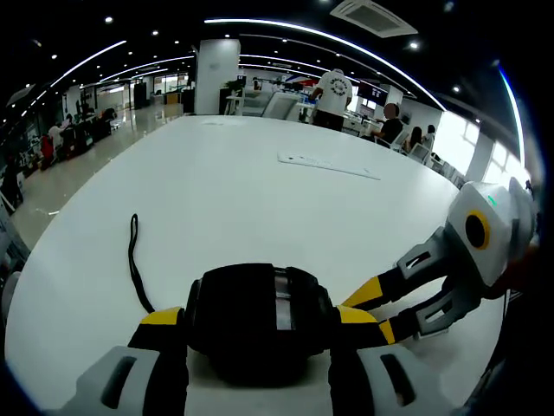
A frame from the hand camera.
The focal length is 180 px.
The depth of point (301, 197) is 28.4 centimeters.
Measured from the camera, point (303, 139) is 55.2 centimeters away.
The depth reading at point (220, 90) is 359.6 centimeters.
